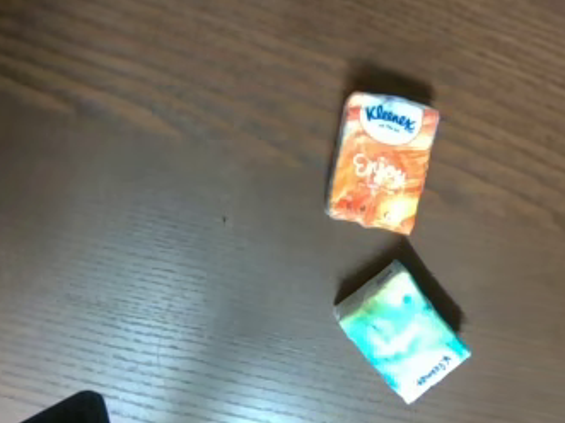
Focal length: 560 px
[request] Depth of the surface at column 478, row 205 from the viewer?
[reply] 346 mm
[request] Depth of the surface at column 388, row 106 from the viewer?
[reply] 306 mm
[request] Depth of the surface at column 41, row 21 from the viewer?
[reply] 325 mm
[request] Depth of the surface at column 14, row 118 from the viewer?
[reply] 332 mm
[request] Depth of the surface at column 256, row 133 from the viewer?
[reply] 336 mm
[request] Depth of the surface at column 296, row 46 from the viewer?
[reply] 330 mm
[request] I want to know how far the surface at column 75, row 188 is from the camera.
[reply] 339 mm
